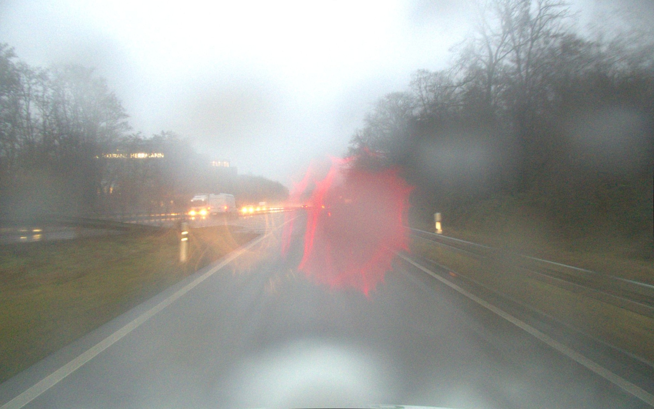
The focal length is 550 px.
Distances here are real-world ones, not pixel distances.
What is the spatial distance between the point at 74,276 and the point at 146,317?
17.3ft

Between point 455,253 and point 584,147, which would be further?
point 584,147

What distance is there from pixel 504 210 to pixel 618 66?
365 inches

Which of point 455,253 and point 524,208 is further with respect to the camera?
point 524,208

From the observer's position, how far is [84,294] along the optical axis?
902cm

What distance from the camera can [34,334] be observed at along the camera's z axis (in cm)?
633

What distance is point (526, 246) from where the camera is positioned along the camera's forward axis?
20.1 m

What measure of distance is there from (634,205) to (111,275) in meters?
16.1

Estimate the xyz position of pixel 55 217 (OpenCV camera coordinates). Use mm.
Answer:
(-7893, 448, 15698)

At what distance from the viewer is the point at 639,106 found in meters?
17.9

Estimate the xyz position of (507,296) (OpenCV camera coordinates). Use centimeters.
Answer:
(298, 155, 938)

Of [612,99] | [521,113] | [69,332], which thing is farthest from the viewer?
[521,113]

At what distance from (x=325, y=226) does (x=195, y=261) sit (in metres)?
13.1

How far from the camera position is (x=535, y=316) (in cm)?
792

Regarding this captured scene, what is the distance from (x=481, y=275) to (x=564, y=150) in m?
10.4

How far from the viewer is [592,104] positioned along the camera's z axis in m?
21.0

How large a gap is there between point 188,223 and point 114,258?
366 centimetres

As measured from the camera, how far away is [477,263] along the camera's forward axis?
42.6 ft

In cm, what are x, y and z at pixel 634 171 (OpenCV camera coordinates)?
(1005, -95, 1834)

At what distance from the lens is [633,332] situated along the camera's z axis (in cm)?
621

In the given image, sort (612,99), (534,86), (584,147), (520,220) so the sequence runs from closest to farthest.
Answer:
(612,99)
(584,147)
(520,220)
(534,86)

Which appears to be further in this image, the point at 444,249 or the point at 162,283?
the point at 444,249

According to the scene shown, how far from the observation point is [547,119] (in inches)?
911
